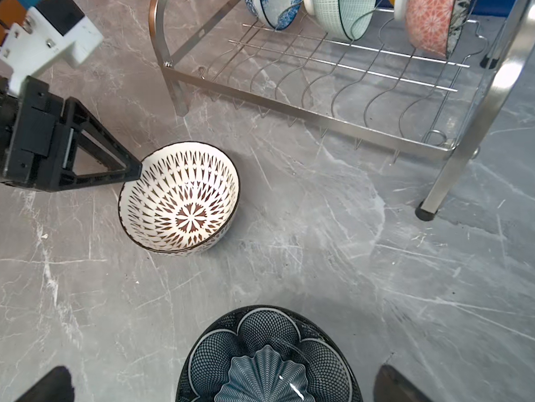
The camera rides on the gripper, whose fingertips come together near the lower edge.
What's the forward offset of the dish rack at pixel (498, 86) from the fingertips along the tool axis?
=> 141 mm or so.
In this image, is the dark navy petal-patterned bowl at pixel (269, 400) less than 350 mm from the tips of the fingers? (Y/N)
=> Y.
Left/right offset of the dish rack at pixel (498, 86) with respect to the end effector?
=> I'd say 172 mm to the right.
For the dish rack at pixel (498, 86), give the up-or-down offset from the gripper's boresight in the wrist image.
=> 68 mm up relative to the gripper axis.
